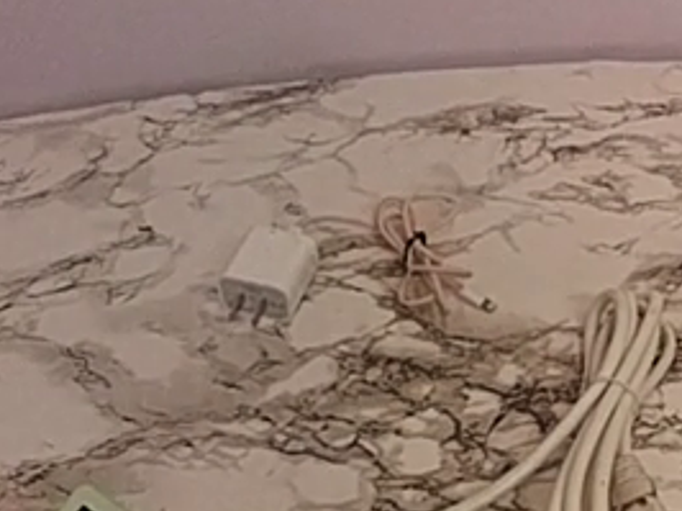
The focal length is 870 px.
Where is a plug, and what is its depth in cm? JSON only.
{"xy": [275, 263], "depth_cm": 45.2}
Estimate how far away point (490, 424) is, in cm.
42.0
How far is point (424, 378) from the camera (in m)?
0.436
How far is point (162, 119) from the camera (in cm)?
57.8
